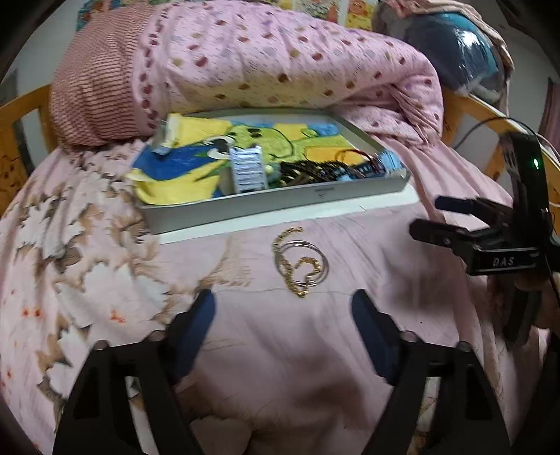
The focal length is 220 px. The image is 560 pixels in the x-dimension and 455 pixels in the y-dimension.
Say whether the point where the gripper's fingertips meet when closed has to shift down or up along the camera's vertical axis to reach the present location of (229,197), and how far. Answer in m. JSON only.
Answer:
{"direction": "up", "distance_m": 0.068}

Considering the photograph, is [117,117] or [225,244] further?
[117,117]

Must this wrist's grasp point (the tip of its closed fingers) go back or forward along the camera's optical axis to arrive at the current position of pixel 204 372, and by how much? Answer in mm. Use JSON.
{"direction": "back", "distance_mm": 26}

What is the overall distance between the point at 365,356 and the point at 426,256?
0.446ft

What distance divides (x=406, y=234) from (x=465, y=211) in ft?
0.269

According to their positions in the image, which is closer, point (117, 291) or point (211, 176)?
point (117, 291)

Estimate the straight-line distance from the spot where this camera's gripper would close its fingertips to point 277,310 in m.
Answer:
0.024

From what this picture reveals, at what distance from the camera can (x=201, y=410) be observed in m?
0.088

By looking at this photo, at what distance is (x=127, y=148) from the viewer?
0.977 feet

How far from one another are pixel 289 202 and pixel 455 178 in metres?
0.377

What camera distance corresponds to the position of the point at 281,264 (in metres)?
0.178

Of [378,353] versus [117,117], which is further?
[117,117]

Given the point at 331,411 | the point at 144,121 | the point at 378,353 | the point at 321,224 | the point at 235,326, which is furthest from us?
the point at 144,121

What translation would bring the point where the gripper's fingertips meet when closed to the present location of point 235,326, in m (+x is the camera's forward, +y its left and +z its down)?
(0.002, 0.030, 0.026)

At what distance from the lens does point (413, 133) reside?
389mm

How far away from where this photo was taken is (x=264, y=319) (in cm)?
13.9

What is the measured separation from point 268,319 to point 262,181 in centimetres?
12.0

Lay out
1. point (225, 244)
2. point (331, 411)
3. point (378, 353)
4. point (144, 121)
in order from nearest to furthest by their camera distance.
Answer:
point (378, 353), point (331, 411), point (225, 244), point (144, 121)

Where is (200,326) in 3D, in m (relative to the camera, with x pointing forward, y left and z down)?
(0.087, 0.037, 0.042)

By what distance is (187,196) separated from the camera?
220 millimetres

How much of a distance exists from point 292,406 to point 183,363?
0.075 metres

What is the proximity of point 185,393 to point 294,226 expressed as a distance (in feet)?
0.562

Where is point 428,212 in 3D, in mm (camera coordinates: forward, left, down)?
(251, -208, -33)

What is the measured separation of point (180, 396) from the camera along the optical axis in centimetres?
9.0

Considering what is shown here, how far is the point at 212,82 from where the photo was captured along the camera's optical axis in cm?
26.2

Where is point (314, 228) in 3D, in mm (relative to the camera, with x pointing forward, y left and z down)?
(211, -33, -8)

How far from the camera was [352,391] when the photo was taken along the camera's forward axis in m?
0.107
